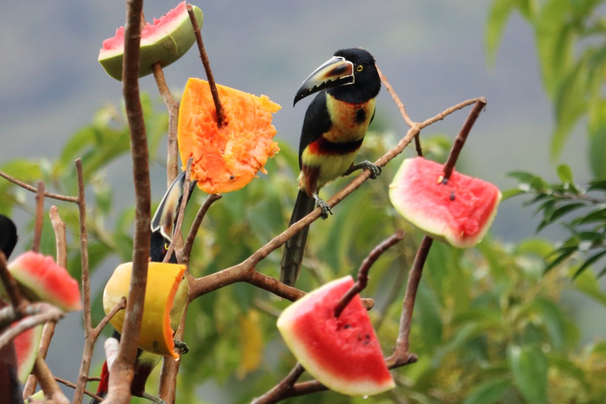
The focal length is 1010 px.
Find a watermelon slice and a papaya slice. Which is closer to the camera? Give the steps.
Watermelon slice: at (336, 342), depth ≈ 120.5 cm
Papaya slice: at (227, 141), depth ≈ 145.1 cm
Comparison: 120.5 < 145.1
Answer: watermelon slice
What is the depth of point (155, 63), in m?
1.445
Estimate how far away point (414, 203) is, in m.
1.344
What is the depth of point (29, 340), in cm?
107.1
